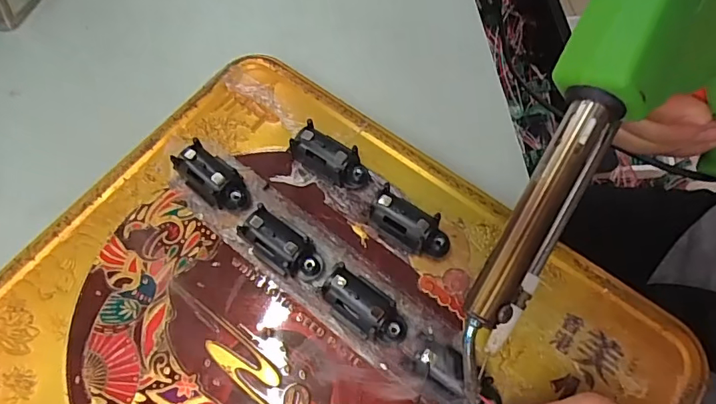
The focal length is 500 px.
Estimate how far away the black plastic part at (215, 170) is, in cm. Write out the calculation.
Edges: (181, 151), (248, 208)
True size ≈ 3.7 cm
Apparent size = √((248 - 181)² + (208 - 151)²) = 88 px
Depth = focal length × true size / apparent size = 500 × 3.7 / 88 = 21.0 cm
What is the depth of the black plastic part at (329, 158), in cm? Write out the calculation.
Edges: (290, 138), (368, 184)
True size ≈ 3.8 cm
Apparent size = √((368 - 290)² + (184 - 138)²) = 91 px
Depth = focal length × true size / apparent size = 500 × 3.8 / 91 = 20.9 cm
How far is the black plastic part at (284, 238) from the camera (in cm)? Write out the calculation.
Edges: (245, 220), (320, 275)
True size ≈ 3.6 cm
Apparent size = √((320 - 245)² + (275 - 220)²) = 93 px
Depth = focal length × true size / apparent size = 500 × 3.6 / 93 = 19.4 cm
